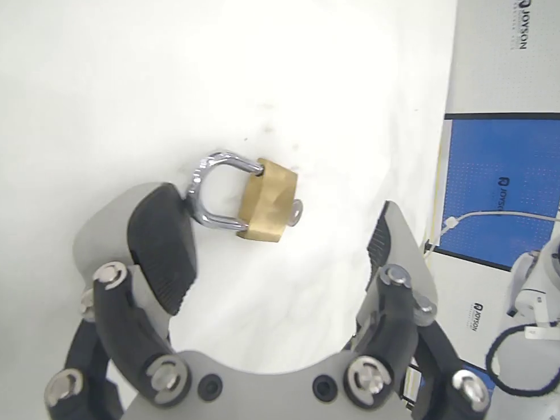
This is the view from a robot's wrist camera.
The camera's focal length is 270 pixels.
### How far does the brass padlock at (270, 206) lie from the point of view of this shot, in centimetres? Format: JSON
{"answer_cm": 16.1}

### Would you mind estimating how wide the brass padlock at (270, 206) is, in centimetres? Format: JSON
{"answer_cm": 4.1}

